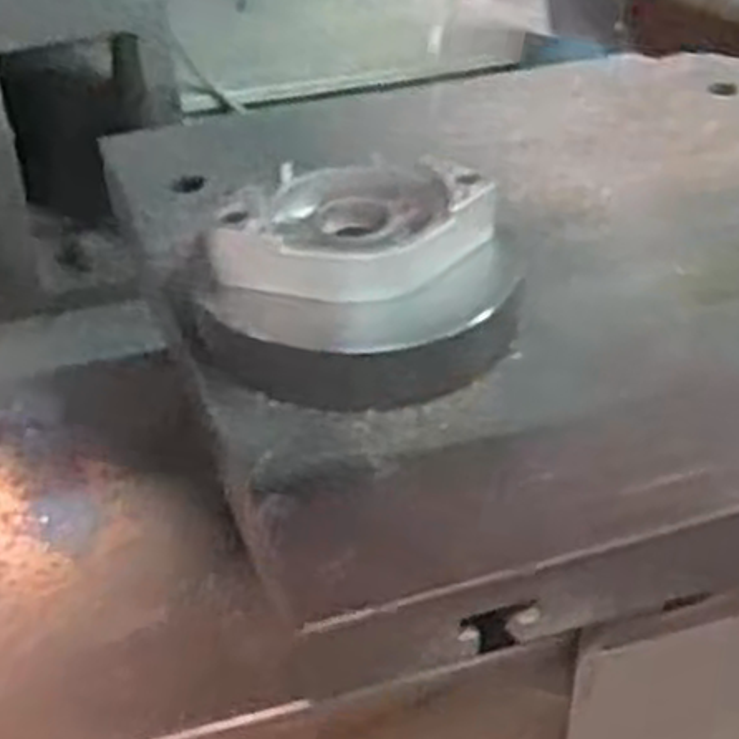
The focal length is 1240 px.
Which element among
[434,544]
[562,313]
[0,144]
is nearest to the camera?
[434,544]

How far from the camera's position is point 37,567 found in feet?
1.501

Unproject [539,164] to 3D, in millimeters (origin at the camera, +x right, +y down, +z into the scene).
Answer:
(74, -88, 548)

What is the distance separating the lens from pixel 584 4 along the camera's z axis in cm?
35.4

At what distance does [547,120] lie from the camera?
57.8cm

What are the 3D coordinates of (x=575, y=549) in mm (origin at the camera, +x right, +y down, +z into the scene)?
(62, 54, 368)

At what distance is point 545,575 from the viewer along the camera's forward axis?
0.367 meters

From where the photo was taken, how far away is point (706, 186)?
1.770ft

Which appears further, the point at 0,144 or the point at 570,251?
the point at 0,144

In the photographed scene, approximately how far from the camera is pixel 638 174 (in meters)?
0.546

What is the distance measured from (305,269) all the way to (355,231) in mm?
36

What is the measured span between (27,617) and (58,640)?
1.5 centimetres

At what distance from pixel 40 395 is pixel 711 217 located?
11.59 inches

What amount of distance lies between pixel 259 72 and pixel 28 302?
10.83 inches

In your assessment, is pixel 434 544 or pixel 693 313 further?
pixel 693 313

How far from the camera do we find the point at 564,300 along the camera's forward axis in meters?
0.468

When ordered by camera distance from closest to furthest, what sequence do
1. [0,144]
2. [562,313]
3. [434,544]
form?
[434,544] → [562,313] → [0,144]

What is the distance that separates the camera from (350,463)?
40.0 cm

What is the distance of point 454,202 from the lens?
431 mm

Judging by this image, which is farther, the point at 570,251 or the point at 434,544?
the point at 570,251

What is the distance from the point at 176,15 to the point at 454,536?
64.9cm

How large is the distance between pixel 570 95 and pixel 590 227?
11.3 centimetres

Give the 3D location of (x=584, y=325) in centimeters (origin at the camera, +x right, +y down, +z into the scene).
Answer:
(7.9, -1.6, 45.7)
